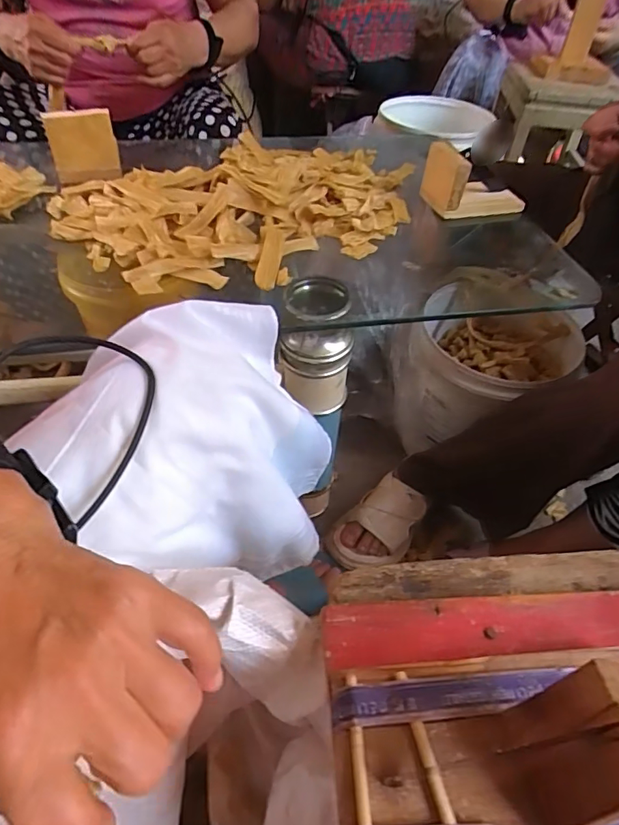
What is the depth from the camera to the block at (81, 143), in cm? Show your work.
Edges: (65, 110), (76, 184)
Physical size across the line of sight ~ 9.2 cm
Apparent size = sqrt((76 - 65)**2 + (184 - 110)**2) = 75 px
Focal length ~ 490 px
Distance = focal length * physical size / apparent size = 490 * 9.2 / 75 = 60.1 cm
